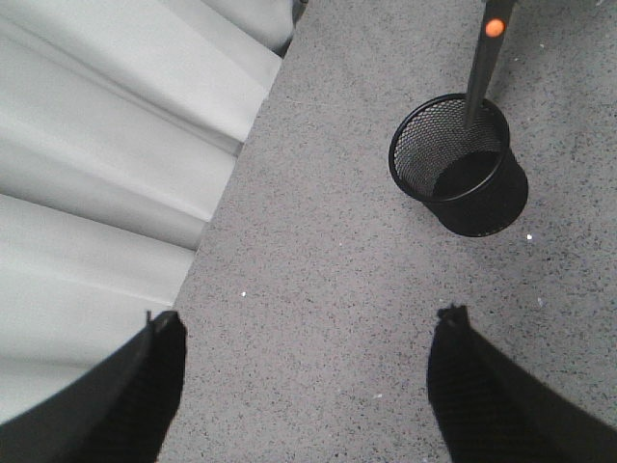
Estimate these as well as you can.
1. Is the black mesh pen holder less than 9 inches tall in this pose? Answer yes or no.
yes
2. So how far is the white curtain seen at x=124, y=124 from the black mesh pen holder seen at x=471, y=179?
13.7 inches
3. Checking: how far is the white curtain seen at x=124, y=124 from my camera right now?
19.5 inches
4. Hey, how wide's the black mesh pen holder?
3.1 inches
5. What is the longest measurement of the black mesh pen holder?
4.8 inches
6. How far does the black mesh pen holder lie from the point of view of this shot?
17.0 inches
